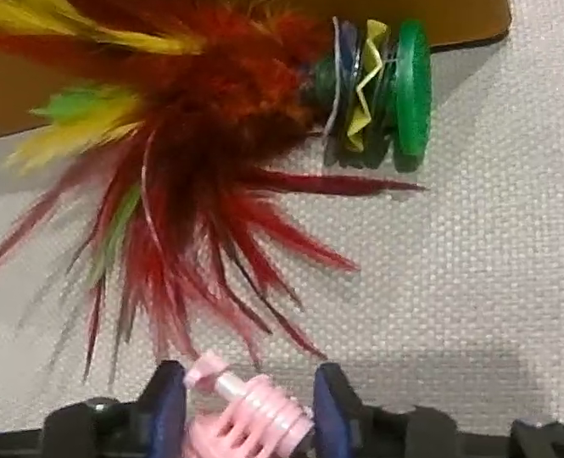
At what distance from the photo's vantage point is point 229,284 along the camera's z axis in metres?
0.197

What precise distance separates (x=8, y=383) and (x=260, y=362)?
0.108 m

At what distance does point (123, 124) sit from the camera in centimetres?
18.8

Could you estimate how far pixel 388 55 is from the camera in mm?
167

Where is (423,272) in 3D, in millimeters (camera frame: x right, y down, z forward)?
(40, 12, 175)

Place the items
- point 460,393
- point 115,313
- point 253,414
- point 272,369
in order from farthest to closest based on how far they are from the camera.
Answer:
point 115,313
point 272,369
point 460,393
point 253,414

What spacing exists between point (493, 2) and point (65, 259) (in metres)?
0.176

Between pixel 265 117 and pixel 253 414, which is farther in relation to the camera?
pixel 265 117

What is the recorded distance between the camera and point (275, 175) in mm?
201

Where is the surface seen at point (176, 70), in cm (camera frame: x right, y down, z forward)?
(-3.0, -4.6, 17.7)

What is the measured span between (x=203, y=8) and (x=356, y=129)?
58 mm

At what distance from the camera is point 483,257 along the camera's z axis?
0.556ft

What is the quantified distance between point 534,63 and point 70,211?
0.178 metres

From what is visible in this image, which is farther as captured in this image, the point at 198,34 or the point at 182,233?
the point at 182,233

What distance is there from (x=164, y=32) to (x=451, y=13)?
8.5cm

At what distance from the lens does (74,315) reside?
0.726ft

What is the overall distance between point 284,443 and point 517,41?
14.1cm

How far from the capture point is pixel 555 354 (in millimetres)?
152

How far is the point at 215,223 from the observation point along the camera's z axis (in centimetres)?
20.1

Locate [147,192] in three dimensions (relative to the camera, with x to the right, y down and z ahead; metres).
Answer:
(-0.041, -0.011, 0.193)

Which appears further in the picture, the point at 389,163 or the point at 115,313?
the point at 115,313

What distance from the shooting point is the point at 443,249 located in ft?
0.574

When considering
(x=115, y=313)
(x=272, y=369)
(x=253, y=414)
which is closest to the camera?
(x=253, y=414)
